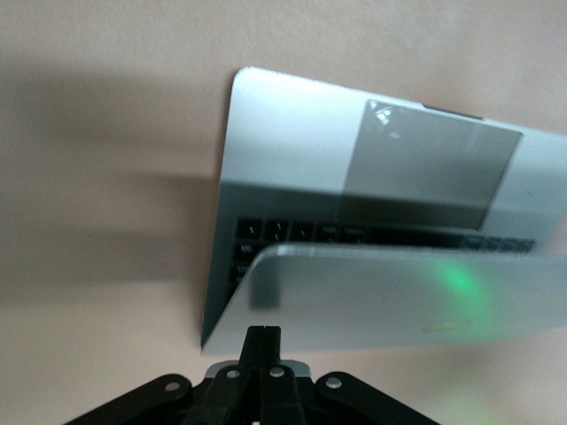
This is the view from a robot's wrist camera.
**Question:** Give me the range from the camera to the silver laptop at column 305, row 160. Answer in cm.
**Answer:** 23 centimeters

